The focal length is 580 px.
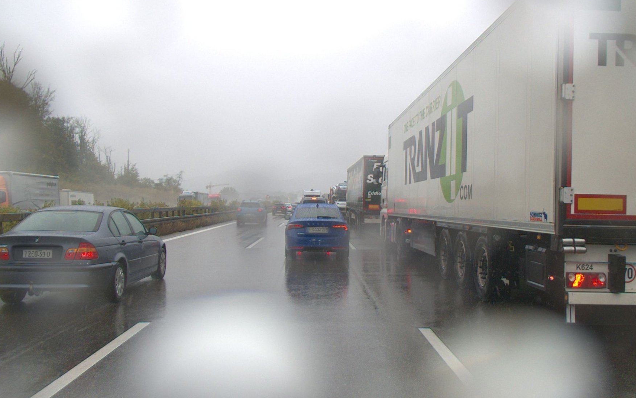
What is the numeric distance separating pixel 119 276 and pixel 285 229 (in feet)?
21.5

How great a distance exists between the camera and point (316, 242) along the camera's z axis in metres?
14.9

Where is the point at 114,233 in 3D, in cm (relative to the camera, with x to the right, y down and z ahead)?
(-280, 45, 805)

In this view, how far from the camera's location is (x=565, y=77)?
5.79 m

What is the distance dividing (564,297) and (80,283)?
588 centimetres

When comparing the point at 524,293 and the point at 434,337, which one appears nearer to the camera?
the point at 524,293

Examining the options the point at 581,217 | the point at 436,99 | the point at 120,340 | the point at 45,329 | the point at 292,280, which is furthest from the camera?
the point at 292,280

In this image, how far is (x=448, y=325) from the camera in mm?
6217

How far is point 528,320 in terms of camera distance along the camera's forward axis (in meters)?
6.16

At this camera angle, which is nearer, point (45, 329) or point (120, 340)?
point (120, 340)

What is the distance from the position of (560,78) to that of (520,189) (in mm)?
1142

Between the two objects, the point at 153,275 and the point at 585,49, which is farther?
the point at 153,275

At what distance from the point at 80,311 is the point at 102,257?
71 centimetres

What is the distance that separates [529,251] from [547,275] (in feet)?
0.96

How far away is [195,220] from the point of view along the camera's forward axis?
35.3 meters

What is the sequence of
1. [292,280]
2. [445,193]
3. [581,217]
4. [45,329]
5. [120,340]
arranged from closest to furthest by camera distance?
1. [581,217]
2. [120,340]
3. [45,329]
4. [445,193]
5. [292,280]

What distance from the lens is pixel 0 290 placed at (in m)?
7.51

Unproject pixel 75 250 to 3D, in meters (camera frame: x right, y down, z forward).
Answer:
(-3.18, 0.64, 7.70)

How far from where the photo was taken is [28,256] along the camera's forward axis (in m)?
7.55

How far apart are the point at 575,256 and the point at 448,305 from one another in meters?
1.34

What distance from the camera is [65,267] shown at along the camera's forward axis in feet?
25.0

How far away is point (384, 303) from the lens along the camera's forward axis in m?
30.7

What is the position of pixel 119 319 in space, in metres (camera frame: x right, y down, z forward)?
(-2.66, 1.54, 7.87)
